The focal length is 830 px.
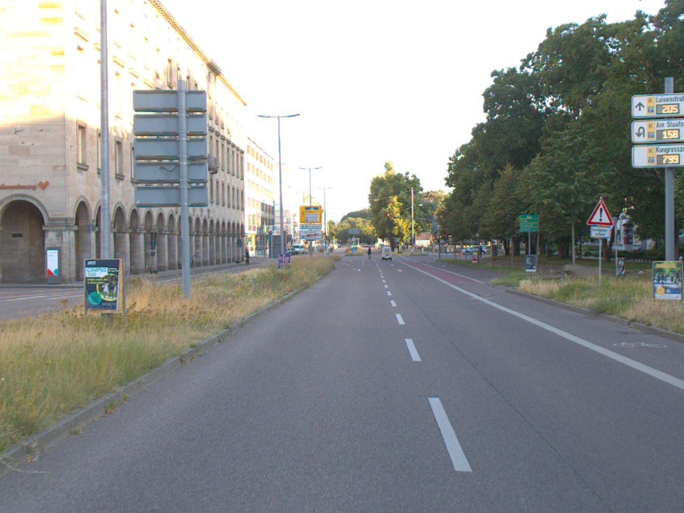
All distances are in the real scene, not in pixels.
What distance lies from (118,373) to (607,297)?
50.3ft

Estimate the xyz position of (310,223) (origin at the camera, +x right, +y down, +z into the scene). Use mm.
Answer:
(-2871, -2899, 76245)

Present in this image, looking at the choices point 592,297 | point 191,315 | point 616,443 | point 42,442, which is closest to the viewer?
point 42,442

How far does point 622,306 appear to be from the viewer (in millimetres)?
19566

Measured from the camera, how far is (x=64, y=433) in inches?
262

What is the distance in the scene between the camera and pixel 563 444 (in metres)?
6.85

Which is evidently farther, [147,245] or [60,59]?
[147,245]

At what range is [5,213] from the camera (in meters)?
46.4

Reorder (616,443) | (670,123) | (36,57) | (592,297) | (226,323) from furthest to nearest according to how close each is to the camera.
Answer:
(36,57)
(592,297)
(670,123)
(226,323)
(616,443)

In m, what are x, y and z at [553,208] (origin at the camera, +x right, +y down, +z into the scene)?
(10.94, -2.35, 42.74)

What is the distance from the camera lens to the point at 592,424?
770 centimetres

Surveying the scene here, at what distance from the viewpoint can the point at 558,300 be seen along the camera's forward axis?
25400mm

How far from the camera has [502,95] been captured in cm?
7216

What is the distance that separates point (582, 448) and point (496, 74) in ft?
244

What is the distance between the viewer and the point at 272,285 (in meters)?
27.3

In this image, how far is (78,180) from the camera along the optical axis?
47.4 m

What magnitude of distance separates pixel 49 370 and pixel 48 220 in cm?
3984

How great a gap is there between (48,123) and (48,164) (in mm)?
2129

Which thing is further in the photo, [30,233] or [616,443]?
[30,233]

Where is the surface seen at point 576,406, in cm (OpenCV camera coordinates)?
(241, 147, 853)

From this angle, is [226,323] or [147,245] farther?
[147,245]

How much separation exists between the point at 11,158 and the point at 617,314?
36505 millimetres

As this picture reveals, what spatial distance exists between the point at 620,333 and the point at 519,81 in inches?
2344
